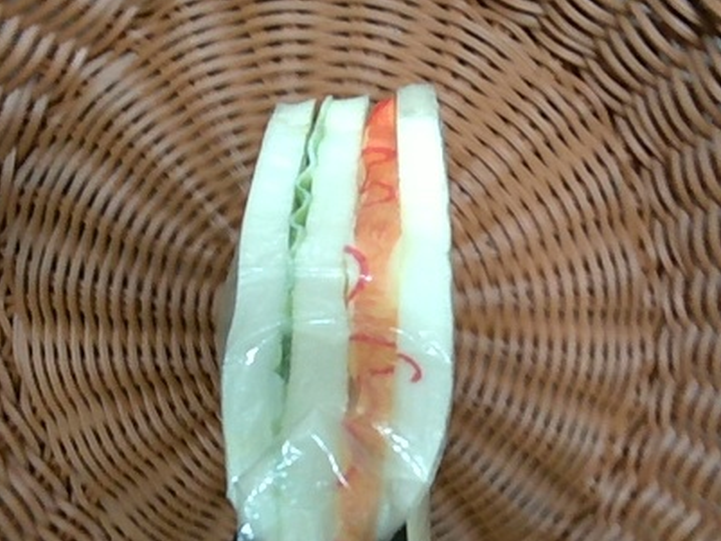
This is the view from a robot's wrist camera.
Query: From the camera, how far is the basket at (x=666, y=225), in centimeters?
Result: ~21.5 centimeters
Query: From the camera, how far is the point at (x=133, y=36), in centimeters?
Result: ~22.0 centimeters
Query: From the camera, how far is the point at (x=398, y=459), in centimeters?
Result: ~13.5 centimeters
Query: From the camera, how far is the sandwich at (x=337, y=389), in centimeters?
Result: ~13.8 centimeters
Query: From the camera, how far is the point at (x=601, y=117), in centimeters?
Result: ~21.8 centimeters
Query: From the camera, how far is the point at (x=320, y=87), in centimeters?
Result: ~21.9 centimeters
